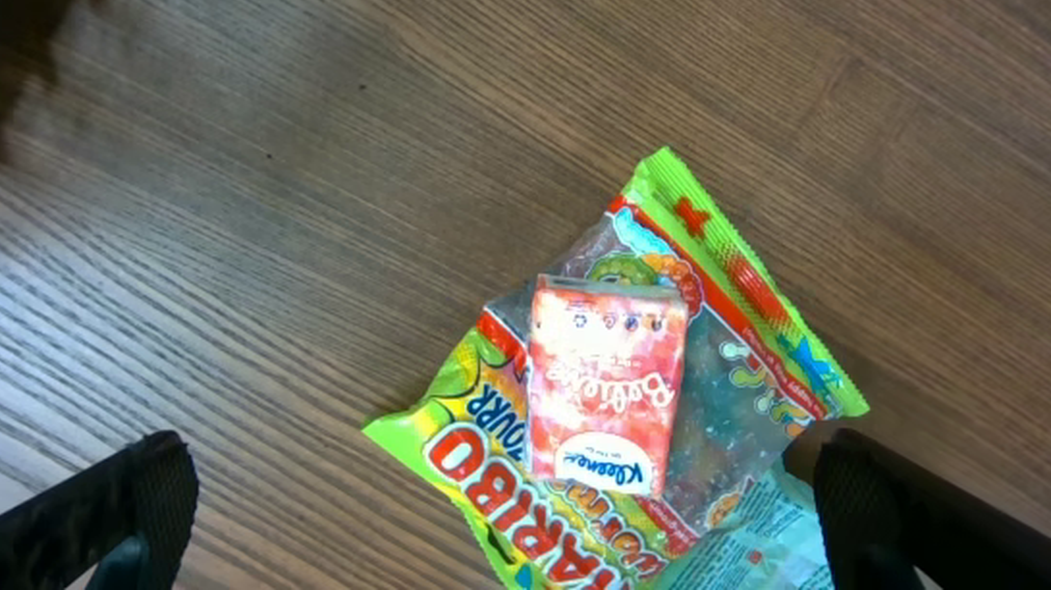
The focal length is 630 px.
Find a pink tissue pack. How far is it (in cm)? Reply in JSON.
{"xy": [608, 380], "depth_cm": 21.0}
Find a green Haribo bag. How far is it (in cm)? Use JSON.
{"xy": [739, 375], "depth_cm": 23.7}
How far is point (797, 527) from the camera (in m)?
0.256
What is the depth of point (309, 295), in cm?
25.5
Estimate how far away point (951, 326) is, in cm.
27.8
